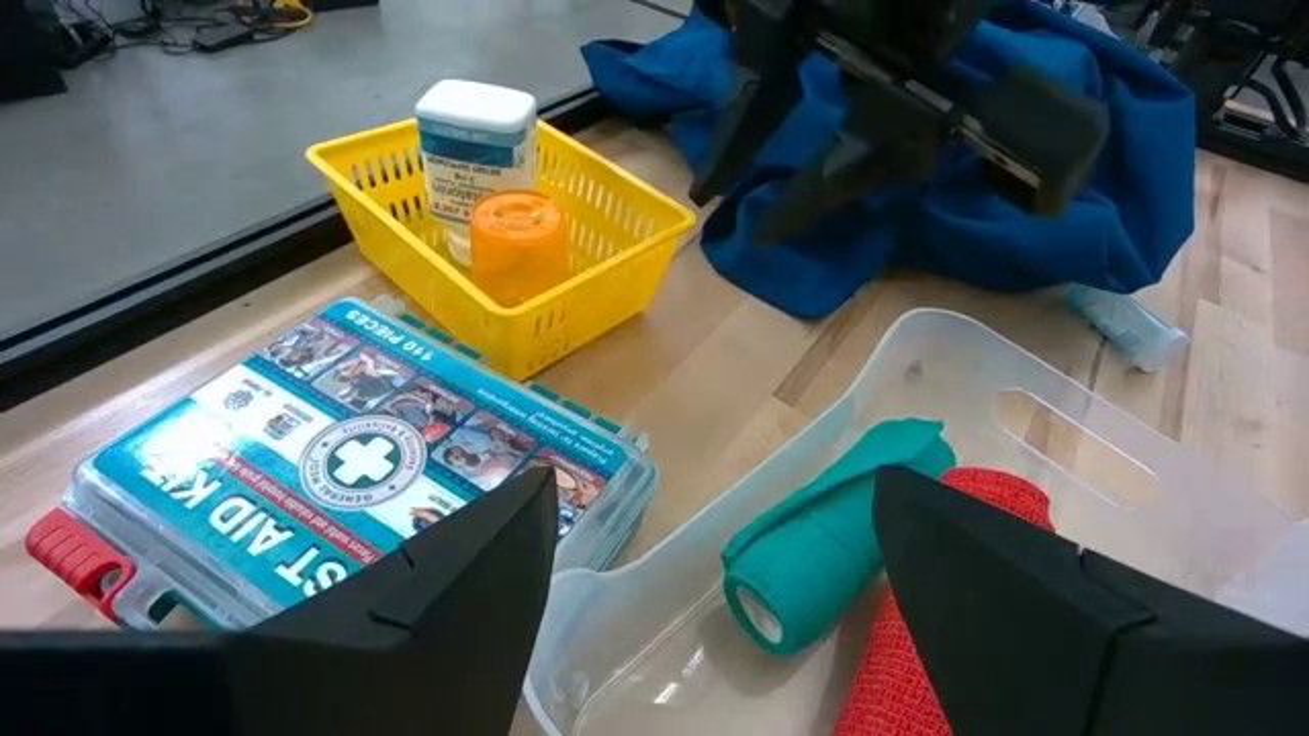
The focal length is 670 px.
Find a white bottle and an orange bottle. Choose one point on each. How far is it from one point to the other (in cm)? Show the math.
White bottle: at (475, 115), depth ≈ 28.2 cm
Orange bottle: at (516, 223), depth ≈ 26.0 cm
Difference across the image ≈ 5.6 cm
Depth difference = 28.2 - 26.0 = 2.2 cm
Straight-line distance = sqrt(difference across the image^2 + depth difference^2) = sqrt(5.6^2 + 2.2^2) = 6.0 cm
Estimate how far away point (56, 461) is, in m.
0.238
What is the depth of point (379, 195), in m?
0.330
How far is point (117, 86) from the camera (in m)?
2.033
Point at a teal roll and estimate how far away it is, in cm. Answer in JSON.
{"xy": [802, 559], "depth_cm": 20.3}
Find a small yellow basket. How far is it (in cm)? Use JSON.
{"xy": [628, 223], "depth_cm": 33.0}
